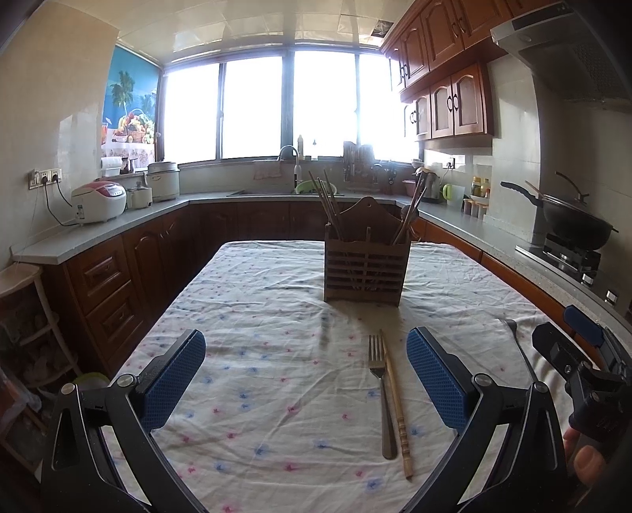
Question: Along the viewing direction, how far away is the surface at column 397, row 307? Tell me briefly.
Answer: About 417 millimetres.

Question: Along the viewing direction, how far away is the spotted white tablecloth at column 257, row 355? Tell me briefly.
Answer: About 302 millimetres.

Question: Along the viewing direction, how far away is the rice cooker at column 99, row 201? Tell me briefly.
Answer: About 872 millimetres.

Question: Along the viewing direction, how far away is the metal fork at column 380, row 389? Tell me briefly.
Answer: About 246 millimetres.

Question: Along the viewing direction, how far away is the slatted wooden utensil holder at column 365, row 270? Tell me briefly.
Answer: About 410 millimetres.

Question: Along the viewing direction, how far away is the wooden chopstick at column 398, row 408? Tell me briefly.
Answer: About 215 millimetres.

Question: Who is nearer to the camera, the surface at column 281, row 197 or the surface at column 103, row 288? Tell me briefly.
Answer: The nearer one is the surface at column 103, row 288.

